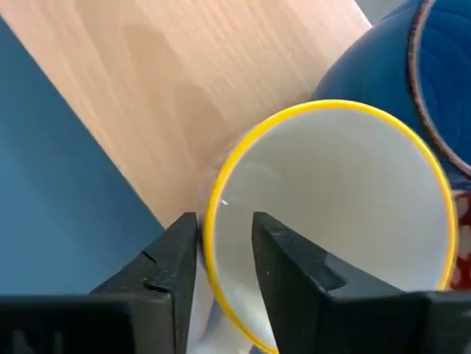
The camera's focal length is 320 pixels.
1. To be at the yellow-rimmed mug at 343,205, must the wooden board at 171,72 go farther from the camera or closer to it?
closer
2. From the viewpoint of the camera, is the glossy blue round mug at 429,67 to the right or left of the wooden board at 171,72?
right
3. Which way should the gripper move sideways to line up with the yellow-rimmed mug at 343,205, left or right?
right
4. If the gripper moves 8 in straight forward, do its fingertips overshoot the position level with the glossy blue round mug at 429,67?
yes
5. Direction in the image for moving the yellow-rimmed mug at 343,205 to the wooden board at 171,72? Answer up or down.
up
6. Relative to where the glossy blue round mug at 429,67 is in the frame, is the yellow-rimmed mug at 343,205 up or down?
down
